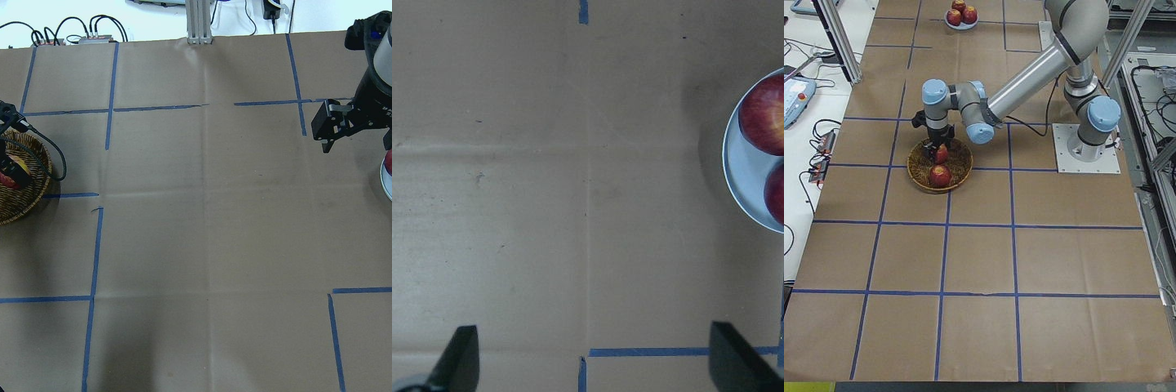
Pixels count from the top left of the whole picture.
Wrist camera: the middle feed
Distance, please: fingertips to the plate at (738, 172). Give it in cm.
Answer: 32.2 cm
